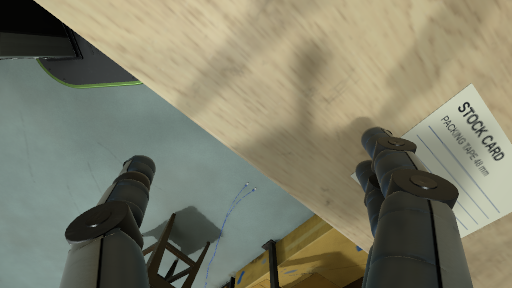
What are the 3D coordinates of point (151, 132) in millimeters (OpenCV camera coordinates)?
(-608, -67, 1129)

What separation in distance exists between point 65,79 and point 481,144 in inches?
44.78

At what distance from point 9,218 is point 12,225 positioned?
7.3 cm

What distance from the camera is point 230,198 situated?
1.327m

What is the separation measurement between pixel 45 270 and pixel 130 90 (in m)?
1.923

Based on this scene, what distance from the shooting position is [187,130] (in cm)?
112.1

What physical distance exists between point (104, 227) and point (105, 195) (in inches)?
0.97

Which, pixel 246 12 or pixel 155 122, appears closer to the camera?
pixel 246 12

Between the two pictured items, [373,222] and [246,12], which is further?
[246,12]

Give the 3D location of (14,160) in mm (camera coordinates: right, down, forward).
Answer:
(-1519, 104, 1221)

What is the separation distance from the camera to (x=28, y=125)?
3.675ft

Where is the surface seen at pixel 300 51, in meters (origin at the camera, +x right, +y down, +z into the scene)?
(0.030, -0.062, 0.131)

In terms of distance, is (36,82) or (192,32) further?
(36,82)

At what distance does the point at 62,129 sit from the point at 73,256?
4.970 ft

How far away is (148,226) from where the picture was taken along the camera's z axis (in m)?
1.448

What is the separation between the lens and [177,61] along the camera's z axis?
134 mm

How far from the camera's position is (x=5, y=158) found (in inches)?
47.85

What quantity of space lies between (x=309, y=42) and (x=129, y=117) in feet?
4.011

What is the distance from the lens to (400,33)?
0.411 ft

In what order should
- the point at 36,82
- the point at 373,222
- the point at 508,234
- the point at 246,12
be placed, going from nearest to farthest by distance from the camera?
the point at 373,222 → the point at 246,12 → the point at 508,234 → the point at 36,82

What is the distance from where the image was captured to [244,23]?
0.407ft

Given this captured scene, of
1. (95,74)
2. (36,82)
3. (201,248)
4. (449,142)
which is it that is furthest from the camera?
(201,248)

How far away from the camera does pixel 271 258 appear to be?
4.490 ft
